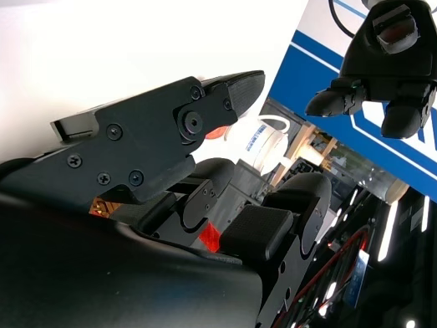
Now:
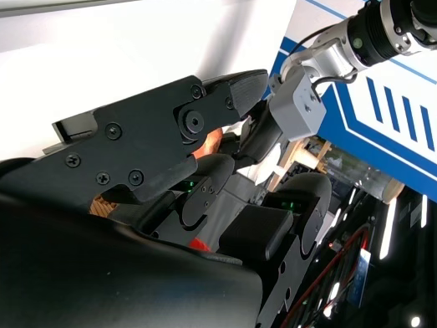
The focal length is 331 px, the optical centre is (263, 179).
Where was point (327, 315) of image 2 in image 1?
[322, 314]
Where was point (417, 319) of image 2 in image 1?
[412, 322]
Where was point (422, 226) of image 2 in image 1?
[422, 230]
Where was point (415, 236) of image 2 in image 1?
[415, 239]
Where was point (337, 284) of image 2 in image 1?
[334, 283]
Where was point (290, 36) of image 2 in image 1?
[302, 30]
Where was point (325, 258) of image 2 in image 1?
[323, 258]
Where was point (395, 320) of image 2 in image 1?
[390, 323]
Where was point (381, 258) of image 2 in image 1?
[379, 260]
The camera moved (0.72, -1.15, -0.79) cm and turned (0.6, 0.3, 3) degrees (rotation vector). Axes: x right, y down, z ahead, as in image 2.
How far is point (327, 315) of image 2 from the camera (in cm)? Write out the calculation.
In image 1: (322, 314)
Lens distortion: small
Without the rotation = (322, 314) rotated by (-0.6, -0.3, -3) degrees = (328, 315)
Parallax in x = 328 - 327 = 1 px, too small to triangulate
Depth ~ 426.7 cm
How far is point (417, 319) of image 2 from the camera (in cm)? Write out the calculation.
In image 1: (412, 322)
Lens distortion: small
Without the rotation = (412, 322) rotated by (-0.6, -0.3, -3) degrees = (418, 318)
Parallax in x = 418 - 417 = 1 px, too small to triangulate
Depth ~ 293.2 cm
